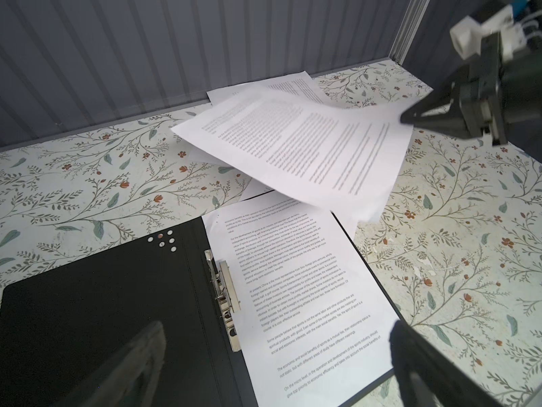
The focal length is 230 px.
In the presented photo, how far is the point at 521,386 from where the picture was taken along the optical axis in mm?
275

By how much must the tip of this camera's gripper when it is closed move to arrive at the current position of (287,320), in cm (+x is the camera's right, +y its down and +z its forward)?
(2.1, 9.7, 21.5)

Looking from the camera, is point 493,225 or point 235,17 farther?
point 235,17

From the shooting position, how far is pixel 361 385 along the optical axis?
27.2 centimetres

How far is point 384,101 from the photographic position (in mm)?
605

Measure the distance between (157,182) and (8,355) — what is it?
0.277m

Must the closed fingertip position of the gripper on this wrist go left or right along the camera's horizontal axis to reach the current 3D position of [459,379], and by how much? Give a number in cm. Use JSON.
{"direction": "right", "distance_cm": 5.2}

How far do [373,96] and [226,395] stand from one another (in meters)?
0.681

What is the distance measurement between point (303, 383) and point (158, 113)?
1.886 ft

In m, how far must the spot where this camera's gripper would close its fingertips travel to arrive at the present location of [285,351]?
0.232

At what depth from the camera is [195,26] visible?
0.496 meters

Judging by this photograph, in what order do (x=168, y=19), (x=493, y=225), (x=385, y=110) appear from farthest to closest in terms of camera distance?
(x=168, y=19), (x=493, y=225), (x=385, y=110)

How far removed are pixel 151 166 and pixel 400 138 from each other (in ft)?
1.440

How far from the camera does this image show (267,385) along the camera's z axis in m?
0.270

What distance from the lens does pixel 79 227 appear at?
0.381 m

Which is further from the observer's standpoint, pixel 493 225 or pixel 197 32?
pixel 197 32

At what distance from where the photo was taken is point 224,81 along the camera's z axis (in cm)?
60.9

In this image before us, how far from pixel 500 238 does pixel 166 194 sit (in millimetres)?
595

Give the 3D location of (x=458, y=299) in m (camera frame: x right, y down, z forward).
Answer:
(0.279, 0.133, 0.331)

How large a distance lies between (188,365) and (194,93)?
56.1cm

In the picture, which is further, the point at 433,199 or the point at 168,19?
the point at 168,19

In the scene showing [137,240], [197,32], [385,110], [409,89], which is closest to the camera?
[385,110]

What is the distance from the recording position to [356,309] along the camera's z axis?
1.047ft

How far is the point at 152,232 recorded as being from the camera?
0.379 m

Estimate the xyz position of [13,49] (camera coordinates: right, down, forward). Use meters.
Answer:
(-0.449, -0.251, 0.409)

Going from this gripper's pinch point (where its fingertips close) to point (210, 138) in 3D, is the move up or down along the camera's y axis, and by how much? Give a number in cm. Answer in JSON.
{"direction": "up", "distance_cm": 13.5}

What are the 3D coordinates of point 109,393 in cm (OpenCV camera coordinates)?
(-4.6, 5.0, 6.5)
